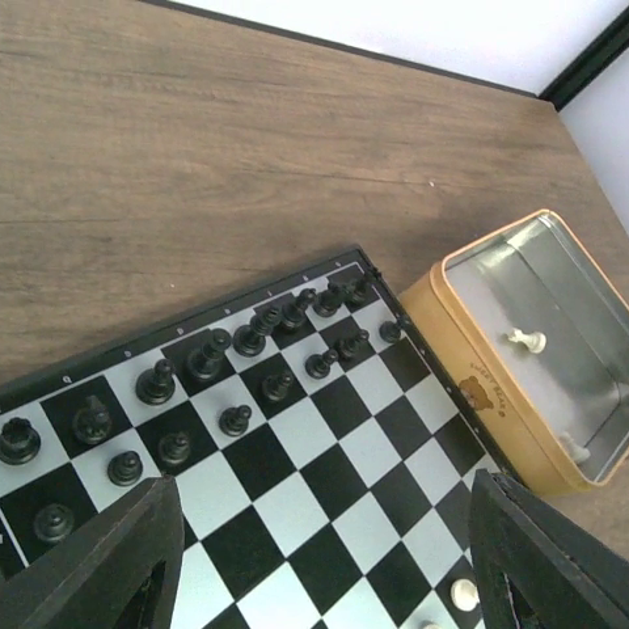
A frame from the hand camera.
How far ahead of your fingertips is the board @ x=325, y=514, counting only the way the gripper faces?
135 mm
